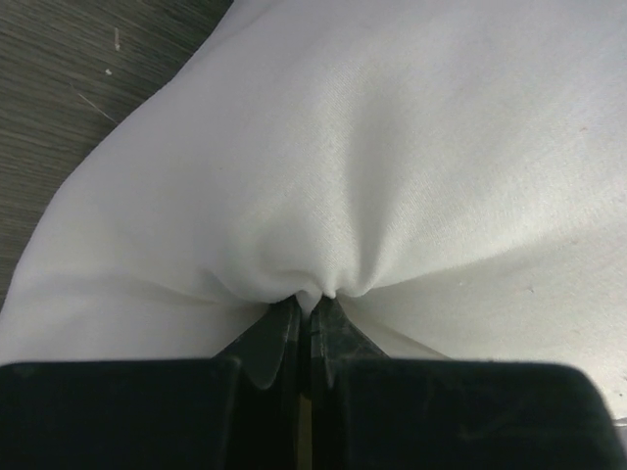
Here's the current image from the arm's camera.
> Measured from the camera, is the spot at pixel (298, 353) farther than the spot at pixel (188, 142)? Answer yes or no.
No
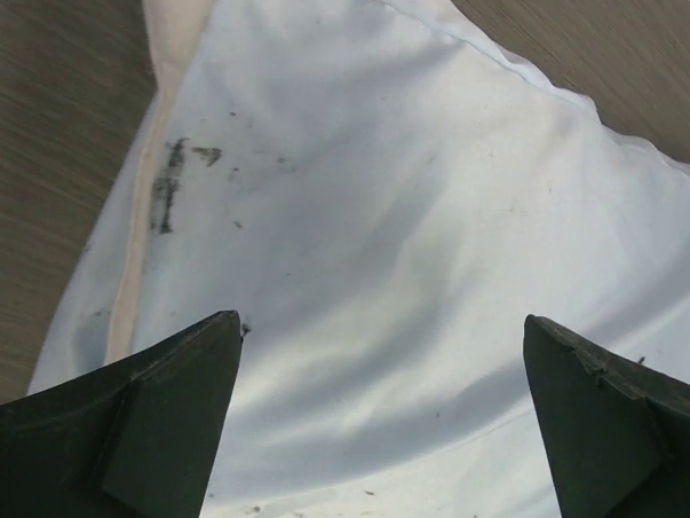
> Measured from the camera, is the spot at pixel (52, 186) farther than the spot at pixel (677, 473)? Answer yes or no.
Yes
